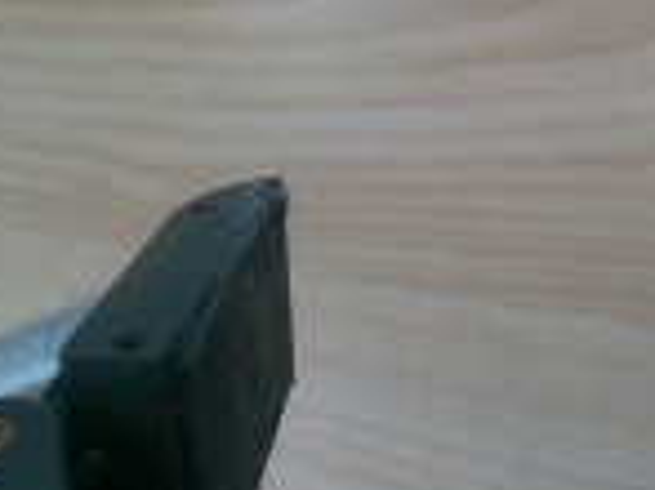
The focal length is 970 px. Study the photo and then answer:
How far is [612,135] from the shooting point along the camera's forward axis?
17.0 cm

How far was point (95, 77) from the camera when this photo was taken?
0.221 metres

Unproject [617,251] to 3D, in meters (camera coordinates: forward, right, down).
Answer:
(0.153, 0.047, 0.001)

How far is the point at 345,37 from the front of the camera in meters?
0.209

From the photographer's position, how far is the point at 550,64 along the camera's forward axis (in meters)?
0.187

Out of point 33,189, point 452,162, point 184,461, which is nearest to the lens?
point 184,461

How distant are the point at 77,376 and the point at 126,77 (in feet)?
0.508

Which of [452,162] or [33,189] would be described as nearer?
[452,162]

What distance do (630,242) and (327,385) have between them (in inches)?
2.12

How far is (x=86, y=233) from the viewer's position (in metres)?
0.189

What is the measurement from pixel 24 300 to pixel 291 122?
59 mm

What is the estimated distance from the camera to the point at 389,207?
17.3 centimetres

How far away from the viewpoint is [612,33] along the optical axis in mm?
188

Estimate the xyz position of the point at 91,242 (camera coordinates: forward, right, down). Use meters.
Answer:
(0.187, -0.042, -0.001)

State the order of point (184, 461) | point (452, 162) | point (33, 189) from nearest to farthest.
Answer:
1. point (184, 461)
2. point (452, 162)
3. point (33, 189)

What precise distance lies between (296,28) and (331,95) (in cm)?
2.6

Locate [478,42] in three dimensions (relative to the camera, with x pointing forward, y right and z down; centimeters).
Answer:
(19.7, 3.2, -4.2)

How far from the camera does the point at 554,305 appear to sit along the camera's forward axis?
5.91 inches

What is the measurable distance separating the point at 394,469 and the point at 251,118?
0.086 meters

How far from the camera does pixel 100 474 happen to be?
73 mm

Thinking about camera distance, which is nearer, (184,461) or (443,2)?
(184,461)

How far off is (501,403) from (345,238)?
0.044m
